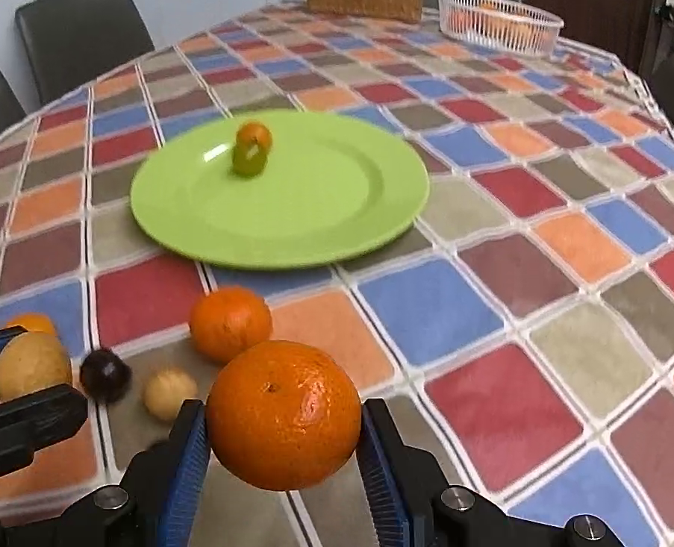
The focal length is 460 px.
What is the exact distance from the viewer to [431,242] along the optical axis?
304mm

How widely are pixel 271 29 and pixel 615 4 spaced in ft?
6.51

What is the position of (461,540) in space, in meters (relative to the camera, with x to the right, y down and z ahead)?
(0.023, 0.045, 0.068)

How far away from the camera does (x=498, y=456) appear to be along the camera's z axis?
0.19 meters

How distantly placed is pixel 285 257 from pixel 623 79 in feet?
2.77

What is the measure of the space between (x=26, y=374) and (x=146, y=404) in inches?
3.12

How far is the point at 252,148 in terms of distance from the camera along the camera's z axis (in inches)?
13.50

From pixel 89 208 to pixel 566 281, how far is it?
0.36 meters

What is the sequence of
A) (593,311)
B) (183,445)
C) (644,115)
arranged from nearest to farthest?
(183,445)
(593,311)
(644,115)

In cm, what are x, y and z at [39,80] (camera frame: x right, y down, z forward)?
(-67.7, -46.3, 84.3)

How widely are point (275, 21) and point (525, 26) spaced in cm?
49.8

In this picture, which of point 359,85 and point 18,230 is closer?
point 18,230

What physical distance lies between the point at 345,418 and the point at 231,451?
0.03 metres

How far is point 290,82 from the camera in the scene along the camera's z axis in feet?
1.76

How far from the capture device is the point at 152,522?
6.7cm

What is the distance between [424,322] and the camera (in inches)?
9.90

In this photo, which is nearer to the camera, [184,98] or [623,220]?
[623,220]

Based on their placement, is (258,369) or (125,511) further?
(258,369)

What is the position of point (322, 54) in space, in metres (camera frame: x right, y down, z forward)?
(-0.016, -0.331, 0.641)

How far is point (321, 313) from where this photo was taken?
0.25m

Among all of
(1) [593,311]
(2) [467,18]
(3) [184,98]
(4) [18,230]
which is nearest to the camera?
(1) [593,311]

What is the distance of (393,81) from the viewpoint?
54.8 cm

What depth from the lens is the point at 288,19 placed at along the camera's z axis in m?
0.87
